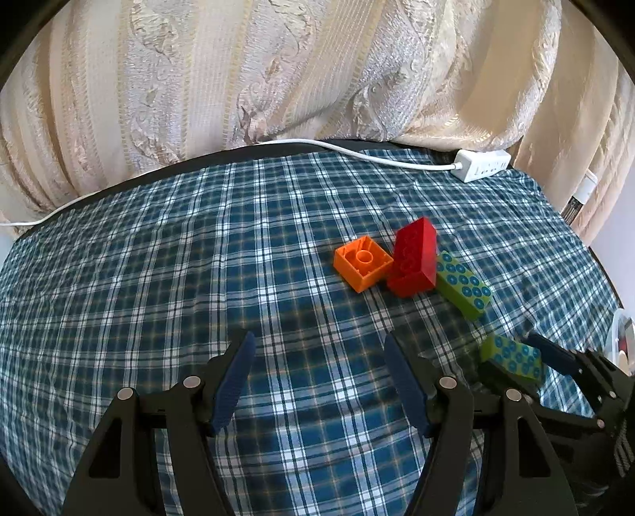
Prompt: In a swap of the white power strip and the orange brick near [363, 268], is the white power strip's trip across the image toward the left or right?
Response: left

Prompt: Supposing the image were spun a quarter turn twice, would the orange brick near [363, 268] lie to the left or right of the white power strip?
Response: right

Prompt: Laying a cloth over one half of the frame, right or left, which half leaves the red brick near [415, 258] covered?
Response: right

